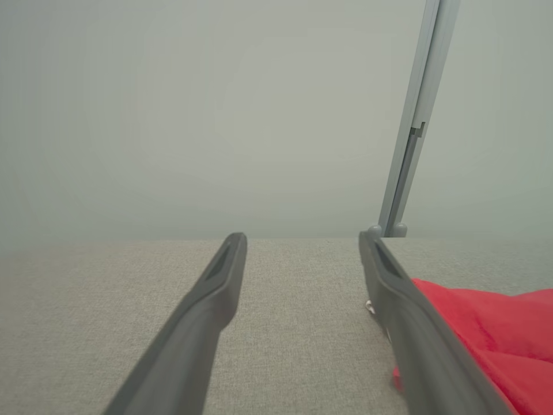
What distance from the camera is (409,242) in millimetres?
409

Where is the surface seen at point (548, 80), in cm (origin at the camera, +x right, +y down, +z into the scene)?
(63.4, -30.0, 58.5)

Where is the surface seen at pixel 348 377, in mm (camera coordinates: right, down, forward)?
(54, 130, 203)

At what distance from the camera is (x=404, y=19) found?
535 millimetres

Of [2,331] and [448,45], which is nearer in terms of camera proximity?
[2,331]

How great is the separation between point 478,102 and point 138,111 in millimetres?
732

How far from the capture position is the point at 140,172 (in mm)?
621

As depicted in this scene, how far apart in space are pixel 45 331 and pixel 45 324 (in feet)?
0.035

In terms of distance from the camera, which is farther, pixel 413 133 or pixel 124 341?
pixel 413 133

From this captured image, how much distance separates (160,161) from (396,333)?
0.619 metres

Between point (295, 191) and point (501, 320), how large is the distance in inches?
19.84

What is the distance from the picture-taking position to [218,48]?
0.540 metres

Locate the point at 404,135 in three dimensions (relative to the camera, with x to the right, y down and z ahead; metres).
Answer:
(0.295, -0.168, 0.631)

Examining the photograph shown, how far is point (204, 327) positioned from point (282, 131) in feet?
1.877

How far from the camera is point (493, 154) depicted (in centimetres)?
65.5

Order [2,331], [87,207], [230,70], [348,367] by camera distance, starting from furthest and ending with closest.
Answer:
[87,207], [230,70], [2,331], [348,367]

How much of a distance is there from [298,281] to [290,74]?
42.9 cm

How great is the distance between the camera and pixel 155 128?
0.589m

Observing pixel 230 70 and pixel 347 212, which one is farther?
pixel 347 212

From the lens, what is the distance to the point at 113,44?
0.527 meters

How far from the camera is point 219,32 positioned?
20.87 inches

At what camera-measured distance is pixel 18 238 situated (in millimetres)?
657

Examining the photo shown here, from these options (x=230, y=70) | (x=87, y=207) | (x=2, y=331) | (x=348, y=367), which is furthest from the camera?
(x=87, y=207)
